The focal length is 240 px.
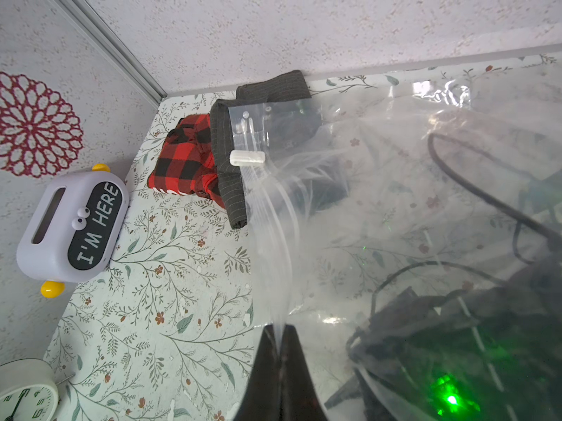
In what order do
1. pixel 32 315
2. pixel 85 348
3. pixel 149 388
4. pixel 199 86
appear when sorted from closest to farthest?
pixel 149 388, pixel 85 348, pixel 32 315, pixel 199 86

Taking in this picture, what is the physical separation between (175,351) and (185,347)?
0.02 meters

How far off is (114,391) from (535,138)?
683 mm

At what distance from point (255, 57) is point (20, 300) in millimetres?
632

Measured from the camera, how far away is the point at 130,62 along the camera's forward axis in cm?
57.0

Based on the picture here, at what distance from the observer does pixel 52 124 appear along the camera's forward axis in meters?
0.46

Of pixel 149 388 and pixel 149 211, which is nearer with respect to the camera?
pixel 149 388

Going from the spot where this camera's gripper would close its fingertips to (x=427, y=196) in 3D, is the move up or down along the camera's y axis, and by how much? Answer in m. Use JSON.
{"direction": "up", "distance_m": 0.066}

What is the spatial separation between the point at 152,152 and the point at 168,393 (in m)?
0.45

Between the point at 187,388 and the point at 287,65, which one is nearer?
the point at 187,388

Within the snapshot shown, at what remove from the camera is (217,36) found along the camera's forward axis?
1.566 feet

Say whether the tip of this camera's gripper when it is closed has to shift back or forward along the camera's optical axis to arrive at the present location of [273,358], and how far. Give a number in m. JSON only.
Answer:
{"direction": "back", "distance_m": 0.020}

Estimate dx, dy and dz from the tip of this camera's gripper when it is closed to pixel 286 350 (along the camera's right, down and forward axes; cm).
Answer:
(0.2, -0.6, -1.6)

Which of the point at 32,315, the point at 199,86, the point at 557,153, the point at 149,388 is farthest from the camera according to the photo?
the point at 199,86

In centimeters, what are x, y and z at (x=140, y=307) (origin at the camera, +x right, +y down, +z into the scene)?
(-24.2, 15.5, 40.6)

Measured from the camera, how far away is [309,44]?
45.3 cm

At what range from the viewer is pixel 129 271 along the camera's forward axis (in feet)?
1.45

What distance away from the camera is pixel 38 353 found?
45.4 centimetres

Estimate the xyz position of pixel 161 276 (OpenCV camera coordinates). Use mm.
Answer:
(-210, 109, 414)

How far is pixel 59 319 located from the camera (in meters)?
0.47

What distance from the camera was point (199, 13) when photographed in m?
0.44

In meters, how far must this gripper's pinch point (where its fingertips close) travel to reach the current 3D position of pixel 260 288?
0.26

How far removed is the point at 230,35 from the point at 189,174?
0.28 meters

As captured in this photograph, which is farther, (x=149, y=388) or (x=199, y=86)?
(x=199, y=86)

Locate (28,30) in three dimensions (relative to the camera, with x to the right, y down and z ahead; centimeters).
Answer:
(-45.8, -30.4, 41.8)

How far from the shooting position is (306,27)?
1.399 feet

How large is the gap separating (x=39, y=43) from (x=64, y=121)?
12.9 centimetres
